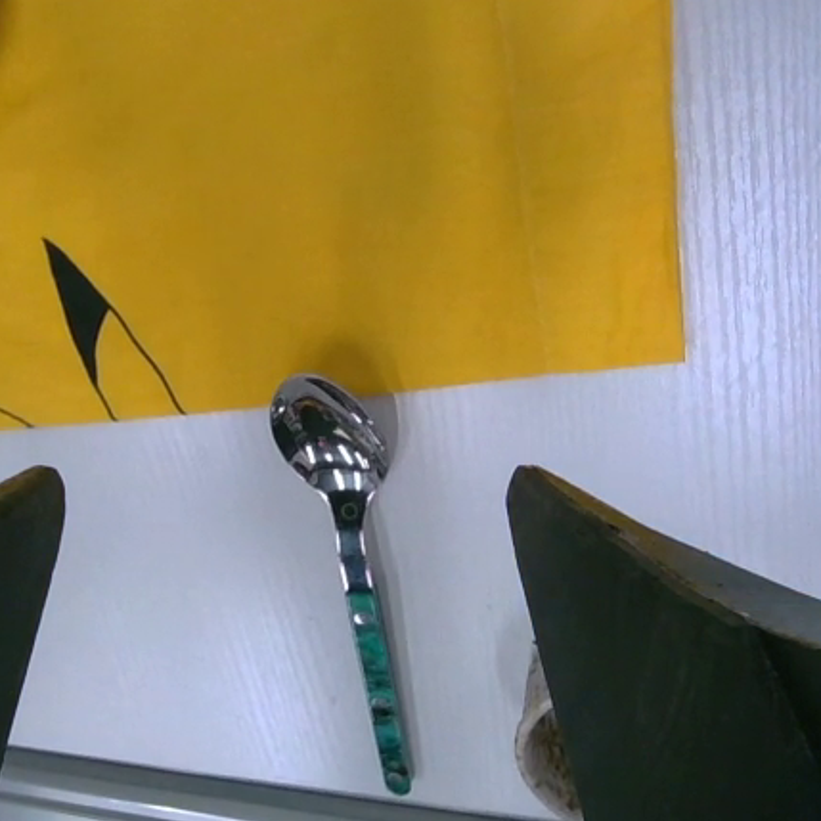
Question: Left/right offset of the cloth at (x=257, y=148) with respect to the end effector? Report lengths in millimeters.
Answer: left 11 mm

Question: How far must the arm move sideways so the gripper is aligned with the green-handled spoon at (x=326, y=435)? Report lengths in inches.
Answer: right 0.5 in

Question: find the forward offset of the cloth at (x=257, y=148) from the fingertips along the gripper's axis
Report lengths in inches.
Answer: approximately 5.4 in

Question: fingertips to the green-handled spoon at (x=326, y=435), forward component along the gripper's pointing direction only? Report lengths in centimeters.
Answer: approximately 7.0 cm

